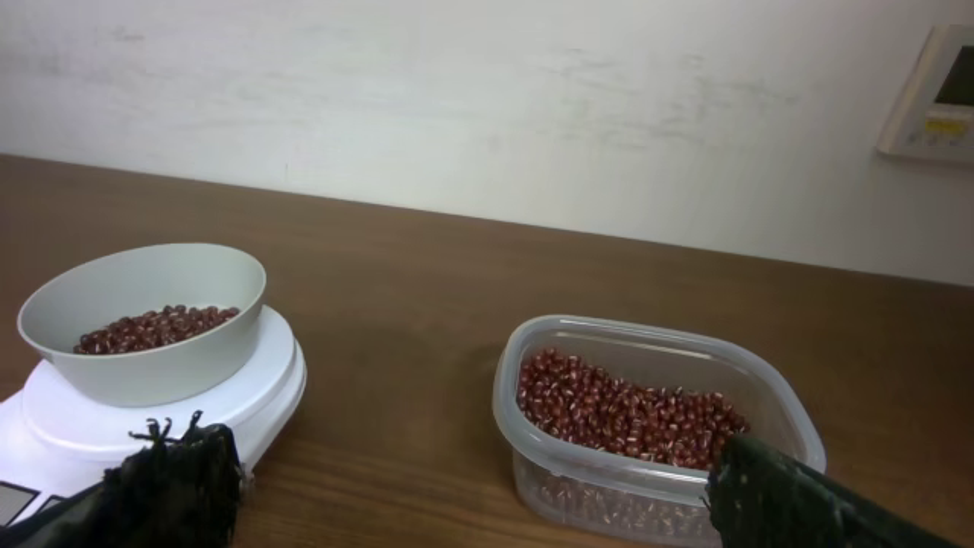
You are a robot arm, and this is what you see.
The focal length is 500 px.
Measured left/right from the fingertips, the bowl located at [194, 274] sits 7.8 inches to the left.
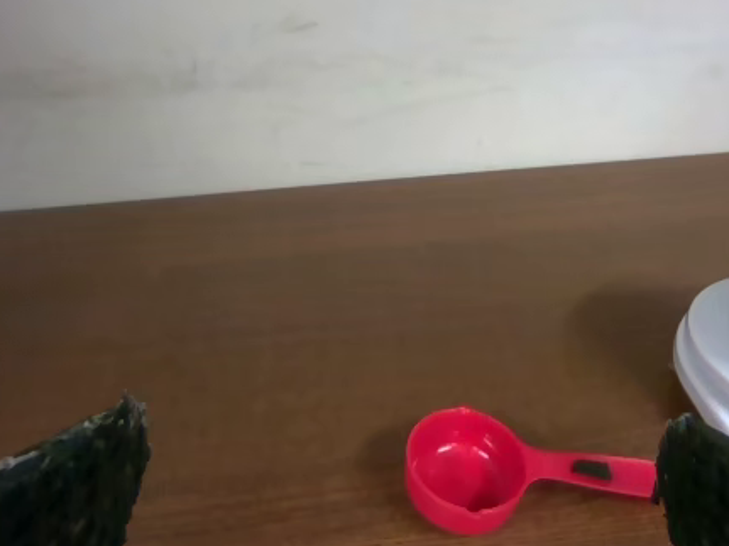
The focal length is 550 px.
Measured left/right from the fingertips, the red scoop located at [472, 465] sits 1.2 inches to the right.
